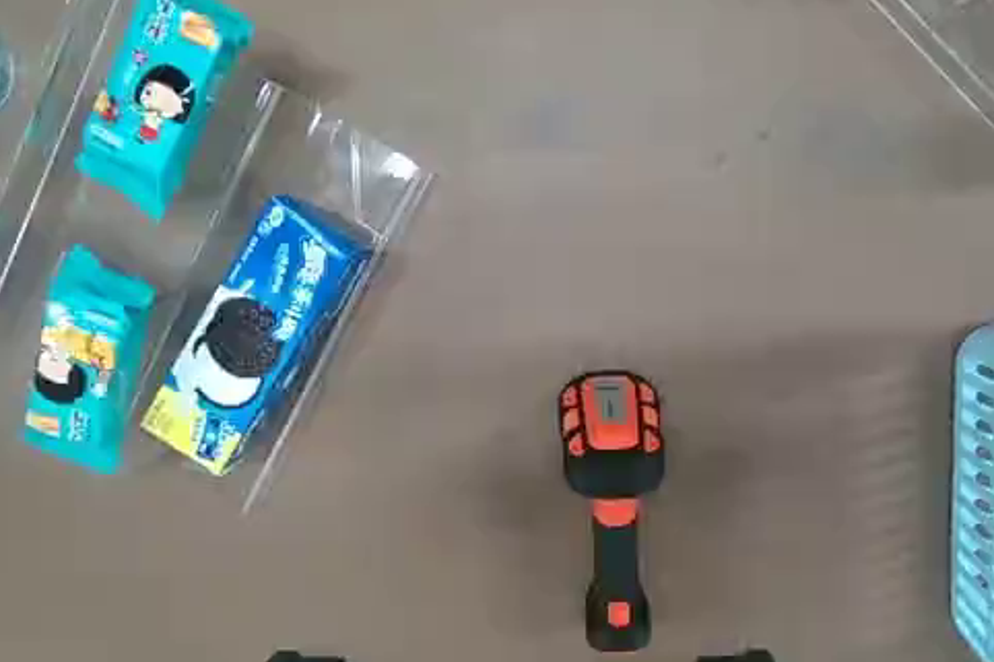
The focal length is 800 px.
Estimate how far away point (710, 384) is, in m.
0.602
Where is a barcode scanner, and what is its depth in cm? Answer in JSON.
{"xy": [611, 493], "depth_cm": 53.5}
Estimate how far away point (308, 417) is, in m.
0.606
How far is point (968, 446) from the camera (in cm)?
58.1
